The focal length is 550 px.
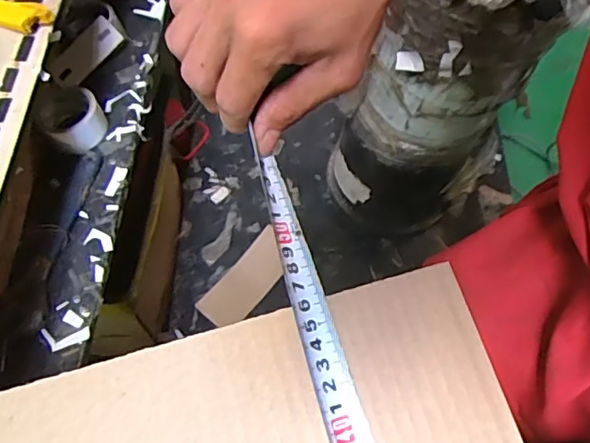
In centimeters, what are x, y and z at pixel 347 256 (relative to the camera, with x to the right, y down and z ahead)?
(12.4, 8.2, 130.0)

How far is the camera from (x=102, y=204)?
0.82 meters

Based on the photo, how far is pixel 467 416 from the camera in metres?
0.26

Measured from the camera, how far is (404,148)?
1063 mm

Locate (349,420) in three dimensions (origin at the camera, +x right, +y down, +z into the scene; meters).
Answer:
(0.025, 0.093, 0.256)

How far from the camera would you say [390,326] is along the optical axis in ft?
0.89

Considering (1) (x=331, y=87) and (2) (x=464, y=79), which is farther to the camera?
(2) (x=464, y=79)

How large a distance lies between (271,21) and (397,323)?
0.15 meters

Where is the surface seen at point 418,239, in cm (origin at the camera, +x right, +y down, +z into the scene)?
(30.7, 4.5, 136.7)

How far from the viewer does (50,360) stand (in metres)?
0.71

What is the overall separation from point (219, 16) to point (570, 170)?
0.683 feet

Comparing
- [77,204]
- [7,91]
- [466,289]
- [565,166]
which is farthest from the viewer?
[77,204]

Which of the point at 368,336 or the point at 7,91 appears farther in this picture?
the point at 7,91

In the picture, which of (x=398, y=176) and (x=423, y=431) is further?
(x=398, y=176)

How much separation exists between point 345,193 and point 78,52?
68.3 centimetres

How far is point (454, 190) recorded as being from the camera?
3.932 ft

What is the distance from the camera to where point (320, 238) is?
129.9 cm

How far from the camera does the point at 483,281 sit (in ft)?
1.34

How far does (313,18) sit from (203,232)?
3.800 feet

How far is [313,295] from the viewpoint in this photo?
0.28 meters

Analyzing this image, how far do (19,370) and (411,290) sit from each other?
607 millimetres

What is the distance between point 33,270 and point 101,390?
582 mm

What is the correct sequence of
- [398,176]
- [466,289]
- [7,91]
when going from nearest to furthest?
1. [466,289]
2. [7,91]
3. [398,176]
